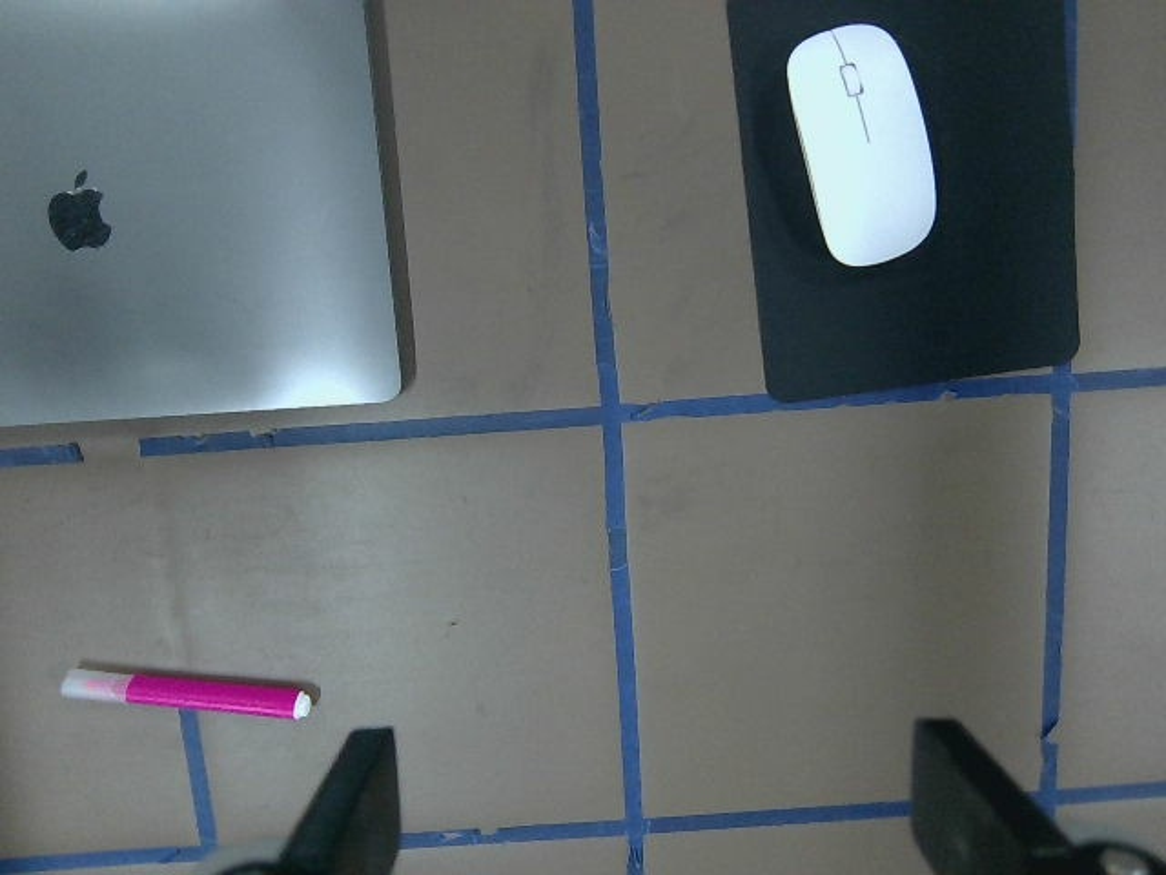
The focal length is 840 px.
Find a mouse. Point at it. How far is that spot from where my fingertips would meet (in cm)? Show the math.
Where the fingertips would meet: at (650, 748), depth ≈ 16.0 cm
Mouse: at (860, 123), depth ≈ 39.6 cm
Ahead = object depth − fingertip depth = 39.6 − 16.0 = 23.6 cm
Right of the fingertips ≈ 11.5 cm
Down from the fingertips ≈ -20.5 cm
Straight-line distance = √(ahead² + right² + down²) = √(23.6² + 11.5² + (-20.5)²) = 33.3 cm
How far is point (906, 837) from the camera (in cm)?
48.8
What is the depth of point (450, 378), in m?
0.441
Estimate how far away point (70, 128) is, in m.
0.413
